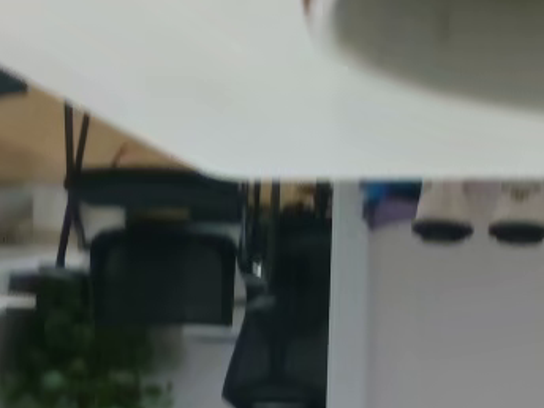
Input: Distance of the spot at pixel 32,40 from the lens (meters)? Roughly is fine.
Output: Around 0.40 m.
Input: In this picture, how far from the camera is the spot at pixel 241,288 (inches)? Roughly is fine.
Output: About 142 in from the camera.
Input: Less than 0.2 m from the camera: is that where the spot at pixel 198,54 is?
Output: No.
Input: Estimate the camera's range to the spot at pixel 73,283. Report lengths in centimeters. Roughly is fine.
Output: The camera is 557 cm from the spot at pixel 73,283.
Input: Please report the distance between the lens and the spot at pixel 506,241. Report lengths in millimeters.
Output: I'd say 1486 mm.
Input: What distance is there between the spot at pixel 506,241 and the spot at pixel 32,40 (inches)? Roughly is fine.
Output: Estimated: 47 in.
